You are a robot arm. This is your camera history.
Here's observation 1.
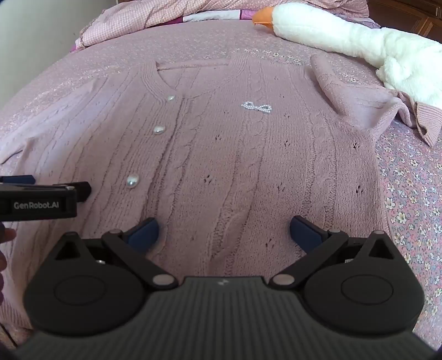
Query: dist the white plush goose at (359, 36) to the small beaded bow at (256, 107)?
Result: Roughly 38.0 centimetres.
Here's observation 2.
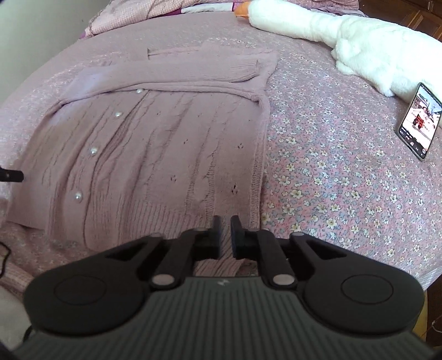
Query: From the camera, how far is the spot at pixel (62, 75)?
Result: Roughly 49.8 centimetres.
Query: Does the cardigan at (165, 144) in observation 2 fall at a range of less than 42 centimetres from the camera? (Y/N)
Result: Y.
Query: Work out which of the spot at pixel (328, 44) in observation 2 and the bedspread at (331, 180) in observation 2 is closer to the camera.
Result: The bedspread at (331, 180) in observation 2.
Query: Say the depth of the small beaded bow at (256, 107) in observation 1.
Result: Roughly 24.1 centimetres.
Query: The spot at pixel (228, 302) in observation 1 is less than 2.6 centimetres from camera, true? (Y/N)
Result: N.
